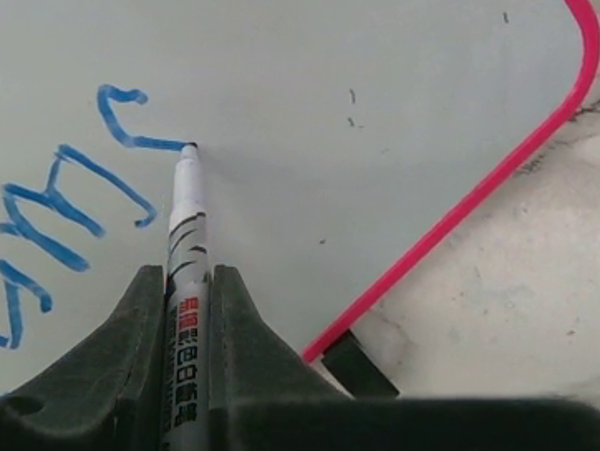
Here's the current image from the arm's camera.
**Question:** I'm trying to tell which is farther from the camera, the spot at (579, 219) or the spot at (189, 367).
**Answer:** The spot at (579, 219)

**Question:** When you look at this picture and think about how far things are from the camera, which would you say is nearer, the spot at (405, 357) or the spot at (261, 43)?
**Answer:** The spot at (261, 43)

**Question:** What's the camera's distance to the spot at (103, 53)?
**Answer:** Approx. 6.4 inches

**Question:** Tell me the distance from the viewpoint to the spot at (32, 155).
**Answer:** Approx. 6.6 inches

